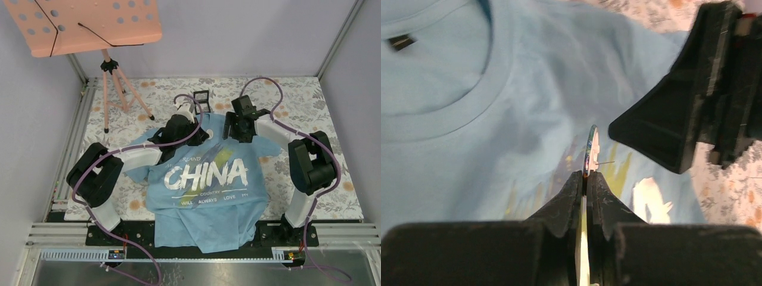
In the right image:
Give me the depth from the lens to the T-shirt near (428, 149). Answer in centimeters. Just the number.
19.5
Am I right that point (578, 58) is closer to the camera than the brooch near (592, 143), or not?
no
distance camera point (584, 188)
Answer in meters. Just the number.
0.115
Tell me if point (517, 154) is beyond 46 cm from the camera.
no
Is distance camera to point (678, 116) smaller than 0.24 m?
yes
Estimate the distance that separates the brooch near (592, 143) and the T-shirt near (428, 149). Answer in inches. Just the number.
5.1
